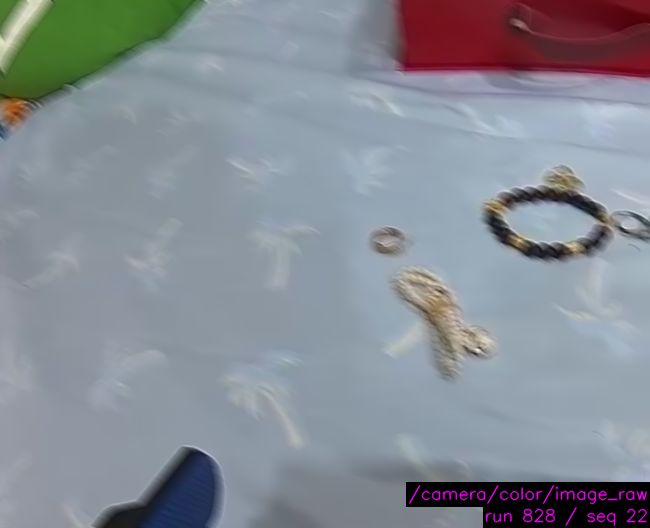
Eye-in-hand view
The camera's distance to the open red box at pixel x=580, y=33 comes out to 14 inches.
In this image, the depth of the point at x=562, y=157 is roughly 12 inches.
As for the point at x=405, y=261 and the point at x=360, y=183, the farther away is the point at x=360, y=183.
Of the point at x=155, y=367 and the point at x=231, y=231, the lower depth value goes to the point at x=155, y=367.
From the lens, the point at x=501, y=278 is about 10 inches away.
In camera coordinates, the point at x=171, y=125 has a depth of 17 inches.
